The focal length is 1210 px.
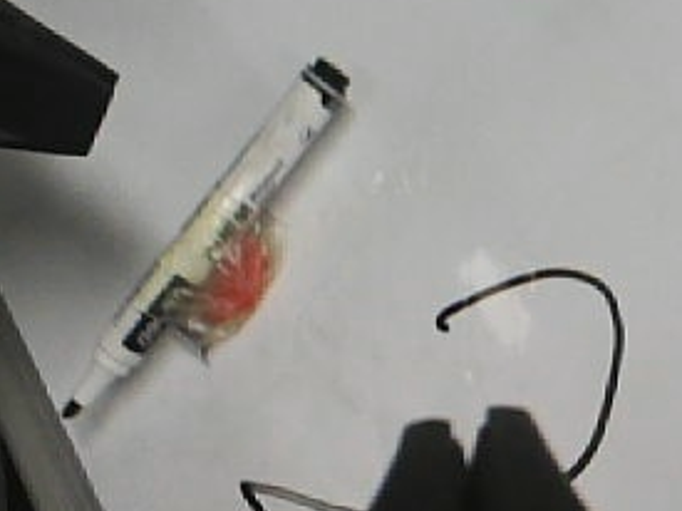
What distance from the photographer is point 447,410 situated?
1.140 ft

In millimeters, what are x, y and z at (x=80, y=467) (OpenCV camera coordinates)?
(-83, 68, 412)

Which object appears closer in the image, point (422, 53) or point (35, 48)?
point (35, 48)

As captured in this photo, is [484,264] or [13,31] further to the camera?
[484,264]

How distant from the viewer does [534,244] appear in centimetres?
34.7

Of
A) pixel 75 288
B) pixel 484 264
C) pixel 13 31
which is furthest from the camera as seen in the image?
pixel 75 288

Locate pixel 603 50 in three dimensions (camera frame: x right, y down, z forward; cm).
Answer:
(7.8, -6.1, 35.1)

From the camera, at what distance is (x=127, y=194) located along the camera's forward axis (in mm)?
435

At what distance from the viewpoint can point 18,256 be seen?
1.485ft

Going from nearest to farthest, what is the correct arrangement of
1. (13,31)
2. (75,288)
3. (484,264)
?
(13,31)
(484,264)
(75,288)

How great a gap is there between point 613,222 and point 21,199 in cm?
23.0

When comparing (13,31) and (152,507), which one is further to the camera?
(152,507)

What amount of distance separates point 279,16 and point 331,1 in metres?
0.021

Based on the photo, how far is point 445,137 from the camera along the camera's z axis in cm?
37.3

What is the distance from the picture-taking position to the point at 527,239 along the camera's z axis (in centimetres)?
34.8

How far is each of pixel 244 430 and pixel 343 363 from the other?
3.9 centimetres

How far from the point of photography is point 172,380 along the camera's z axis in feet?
1.319

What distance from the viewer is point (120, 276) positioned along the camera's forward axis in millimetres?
425

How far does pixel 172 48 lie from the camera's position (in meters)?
0.444

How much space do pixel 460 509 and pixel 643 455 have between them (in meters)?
0.234

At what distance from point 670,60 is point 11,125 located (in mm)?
179

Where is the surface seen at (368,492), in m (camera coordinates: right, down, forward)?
(0.008, 0.068, 0.354)

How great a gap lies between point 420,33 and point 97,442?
16.9cm
